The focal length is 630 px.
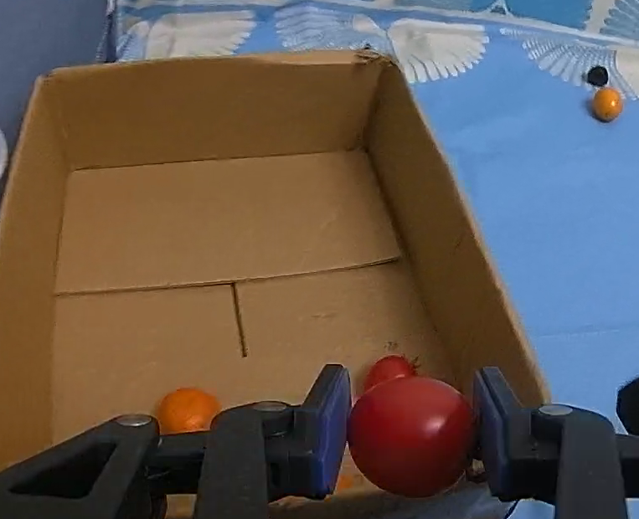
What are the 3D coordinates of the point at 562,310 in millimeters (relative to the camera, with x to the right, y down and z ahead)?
(196, 43, 479)

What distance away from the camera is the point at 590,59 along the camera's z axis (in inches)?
28.45

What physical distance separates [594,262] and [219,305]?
12.79 inches

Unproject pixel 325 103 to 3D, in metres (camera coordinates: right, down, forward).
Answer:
(0.003, -0.128, 0.501)

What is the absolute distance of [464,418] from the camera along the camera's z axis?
0.426 ft

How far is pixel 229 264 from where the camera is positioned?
0.460 metres

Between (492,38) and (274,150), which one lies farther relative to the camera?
(492,38)

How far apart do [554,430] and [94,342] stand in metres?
0.364

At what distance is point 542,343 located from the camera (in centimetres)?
45.8

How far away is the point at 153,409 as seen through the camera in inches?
14.94

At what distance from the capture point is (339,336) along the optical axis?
42.5cm

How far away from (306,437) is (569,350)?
40.0cm

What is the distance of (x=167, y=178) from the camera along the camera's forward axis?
50.9cm

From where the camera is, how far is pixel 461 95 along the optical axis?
25.78 inches

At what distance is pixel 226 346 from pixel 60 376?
0.116 m

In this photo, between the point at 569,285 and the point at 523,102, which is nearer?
the point at 569,285

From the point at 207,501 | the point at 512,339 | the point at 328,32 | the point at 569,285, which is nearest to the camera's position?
the point at 207,501

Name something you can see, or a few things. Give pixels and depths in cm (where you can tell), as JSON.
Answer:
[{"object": "orange fruit", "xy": [187, 408], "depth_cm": 34.6}, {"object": "cardboard box", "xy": [13, 258], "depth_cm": 34.9}, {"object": "white cable", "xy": [3, 154]}, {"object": "small red tomato", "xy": [392, 371]}]
